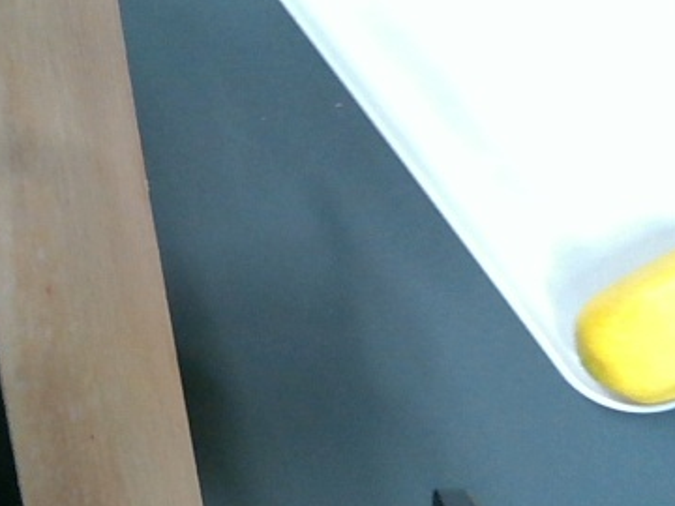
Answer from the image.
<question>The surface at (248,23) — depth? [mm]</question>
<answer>Estimated at 385 mm.</answer>
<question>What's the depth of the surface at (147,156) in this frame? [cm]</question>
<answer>Estimated at 42.0 cm.</answer>
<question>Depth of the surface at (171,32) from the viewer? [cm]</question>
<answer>Looks like 40.4 cm.</answer>
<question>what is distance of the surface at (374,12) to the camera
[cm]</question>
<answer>35.5 cm from the camera.</answer>
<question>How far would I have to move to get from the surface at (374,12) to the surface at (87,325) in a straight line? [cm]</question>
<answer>Just about 23.2 cm.</answer>
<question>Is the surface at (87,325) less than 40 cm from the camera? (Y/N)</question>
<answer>Y.</answer>
